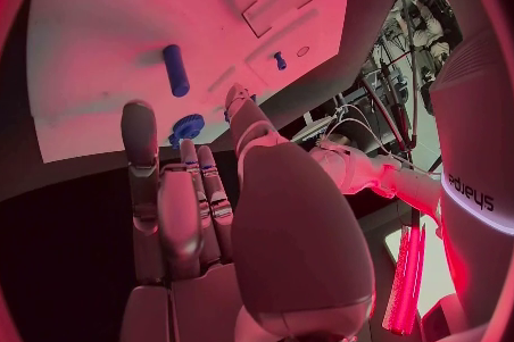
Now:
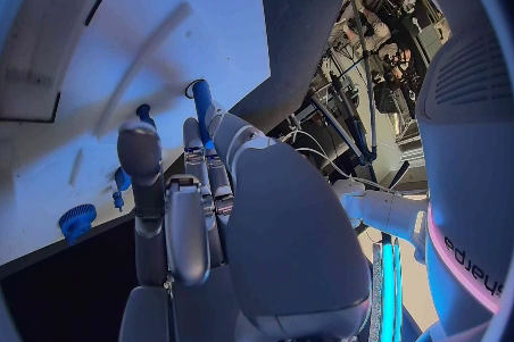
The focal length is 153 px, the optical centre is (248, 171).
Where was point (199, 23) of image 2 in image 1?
[315, 18]
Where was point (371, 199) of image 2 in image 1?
[404, 175]
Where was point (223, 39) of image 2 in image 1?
[321, 28]
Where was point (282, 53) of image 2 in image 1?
[347, 40]
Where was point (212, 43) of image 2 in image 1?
[316, 29]
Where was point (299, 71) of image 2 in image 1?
[355, 54]
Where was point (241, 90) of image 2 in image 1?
[318, 60]
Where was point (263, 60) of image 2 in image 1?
[335, 43]
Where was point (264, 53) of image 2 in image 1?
[337, 39]
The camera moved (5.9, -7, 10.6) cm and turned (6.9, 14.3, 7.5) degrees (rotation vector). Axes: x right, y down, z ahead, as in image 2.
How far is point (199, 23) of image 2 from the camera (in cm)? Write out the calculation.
In image 1: (315, 18)
Lens distortion: too large to triangulate
Depth ≈ 8.4 cm
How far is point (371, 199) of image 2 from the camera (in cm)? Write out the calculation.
In image 1: (404, 175)
Lens distortion: too large to triangulate
Depth ≈ 34.7 cm
